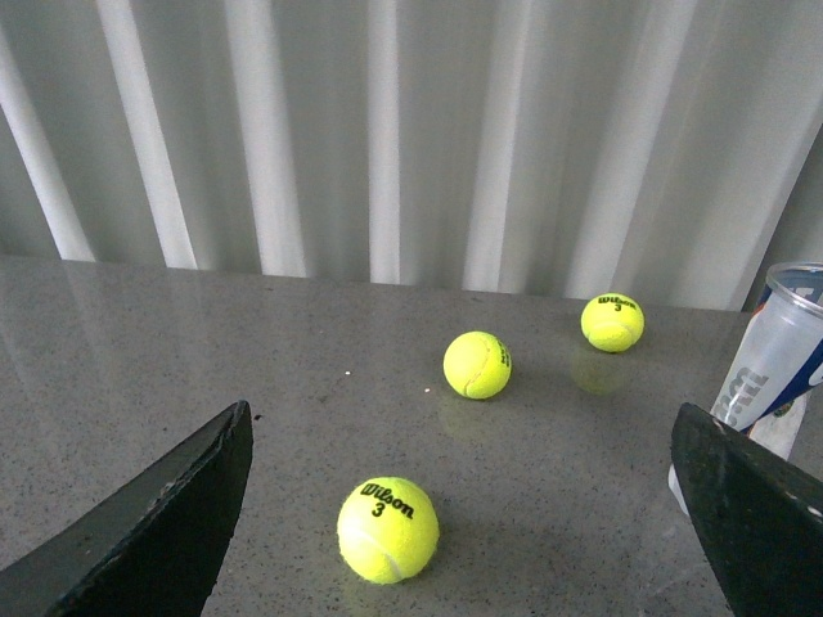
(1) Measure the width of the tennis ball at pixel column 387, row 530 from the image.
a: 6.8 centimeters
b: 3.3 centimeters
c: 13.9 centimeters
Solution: a: 6.8 centimeters
